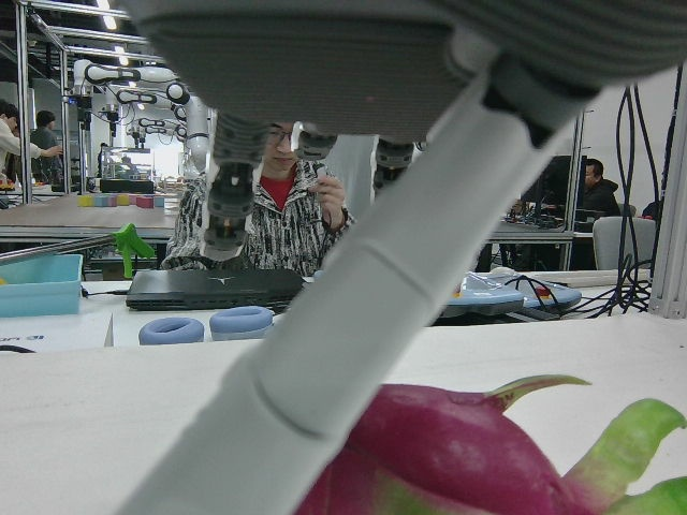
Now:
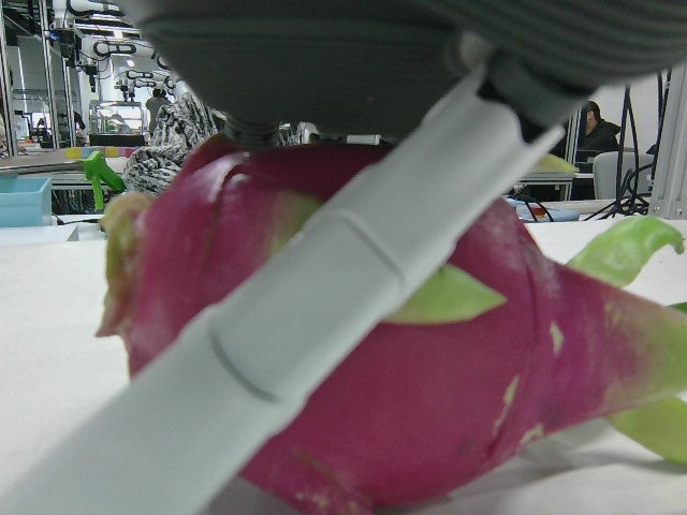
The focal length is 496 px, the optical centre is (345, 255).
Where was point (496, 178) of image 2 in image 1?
moved
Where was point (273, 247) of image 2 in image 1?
out of view
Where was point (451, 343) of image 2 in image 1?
out of view
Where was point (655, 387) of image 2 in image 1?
out of view
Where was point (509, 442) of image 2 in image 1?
out of view
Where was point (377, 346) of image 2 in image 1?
out of view
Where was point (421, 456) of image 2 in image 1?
out of view
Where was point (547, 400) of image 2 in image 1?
out of view
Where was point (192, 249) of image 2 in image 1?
out of view
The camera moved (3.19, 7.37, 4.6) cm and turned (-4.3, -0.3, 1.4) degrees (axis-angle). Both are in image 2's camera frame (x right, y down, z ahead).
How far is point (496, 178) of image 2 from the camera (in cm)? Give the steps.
Match in image 1: it moved, so can't triangulate
Depth by eye ≈ 7.2 cm
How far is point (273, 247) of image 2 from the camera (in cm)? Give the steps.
Match in image 1: out of view, so can't triangulate
Depth by eye ≈ 9.8 cm
